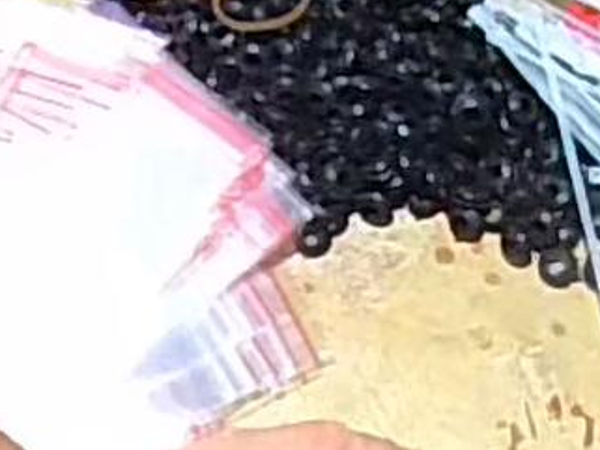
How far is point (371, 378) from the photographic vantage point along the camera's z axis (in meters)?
0.32

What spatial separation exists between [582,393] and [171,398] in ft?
0.33

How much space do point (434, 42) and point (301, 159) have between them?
0.05m

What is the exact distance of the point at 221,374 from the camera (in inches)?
12.58

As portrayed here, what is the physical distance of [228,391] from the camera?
0.32 metres

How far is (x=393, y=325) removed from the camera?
1.078ft

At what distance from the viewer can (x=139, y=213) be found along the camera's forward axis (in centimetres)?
33.0

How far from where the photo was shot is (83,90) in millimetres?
342

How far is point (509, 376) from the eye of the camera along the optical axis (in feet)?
1.05

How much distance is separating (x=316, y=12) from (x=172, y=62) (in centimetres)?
4.2

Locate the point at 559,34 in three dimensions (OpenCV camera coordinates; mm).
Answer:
(71, -52, 344)

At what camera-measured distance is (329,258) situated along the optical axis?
1.108 feet

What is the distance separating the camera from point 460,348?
1.066 feet

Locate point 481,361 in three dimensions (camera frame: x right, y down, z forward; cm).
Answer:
(4.5, 3.4, 32.3)

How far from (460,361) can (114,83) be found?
11.7 cm

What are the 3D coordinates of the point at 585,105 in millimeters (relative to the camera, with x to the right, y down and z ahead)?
(75, -31, 334)
